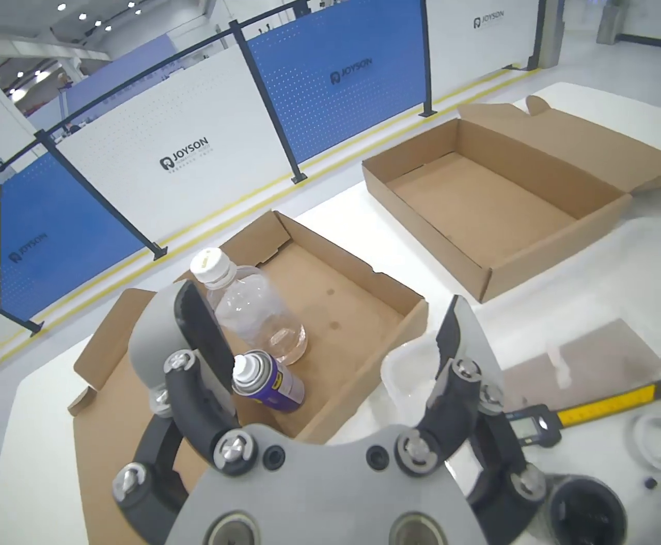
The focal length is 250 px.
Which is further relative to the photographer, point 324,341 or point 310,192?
point 310,192

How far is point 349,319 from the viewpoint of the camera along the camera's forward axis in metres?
0.343

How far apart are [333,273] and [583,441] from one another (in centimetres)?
33.7

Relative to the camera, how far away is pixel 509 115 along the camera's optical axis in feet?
1.576

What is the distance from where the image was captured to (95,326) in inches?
75.47

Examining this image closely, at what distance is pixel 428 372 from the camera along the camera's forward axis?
0.854 ft

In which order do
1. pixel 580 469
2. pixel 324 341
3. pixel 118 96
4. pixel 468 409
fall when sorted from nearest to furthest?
pixel 468 409
pixel 580 469
pixel 324 341
pixel 118 96

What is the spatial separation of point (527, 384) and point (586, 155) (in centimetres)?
34.0

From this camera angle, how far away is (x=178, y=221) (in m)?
2.209

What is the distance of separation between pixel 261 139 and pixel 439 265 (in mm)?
2178

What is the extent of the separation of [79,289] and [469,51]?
432.4 cm

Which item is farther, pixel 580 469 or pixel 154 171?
pixel 154 171

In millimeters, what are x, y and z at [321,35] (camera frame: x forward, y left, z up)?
(1722, 29, 1832)

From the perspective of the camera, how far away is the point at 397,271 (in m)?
0.370

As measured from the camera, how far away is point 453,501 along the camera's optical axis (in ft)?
0.165

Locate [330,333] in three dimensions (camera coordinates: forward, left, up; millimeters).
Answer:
(337, -6, -68)

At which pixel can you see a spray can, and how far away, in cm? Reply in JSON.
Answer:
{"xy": [268, 381], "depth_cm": 22.2}

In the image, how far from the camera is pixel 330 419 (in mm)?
230
